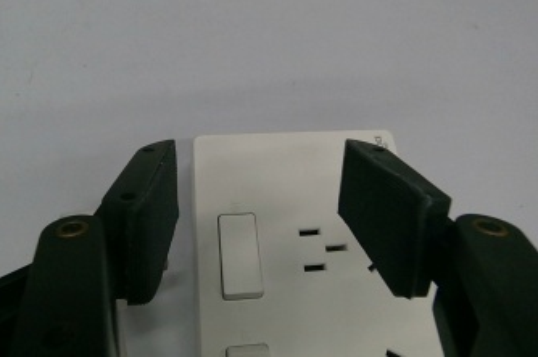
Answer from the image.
Compute the real length of the white rocker switch at 240,256. Answer: Around 3 cm.
Tell me the distance between the camera and the white rocker switch at 240,256. Answer: Around 12 cm.
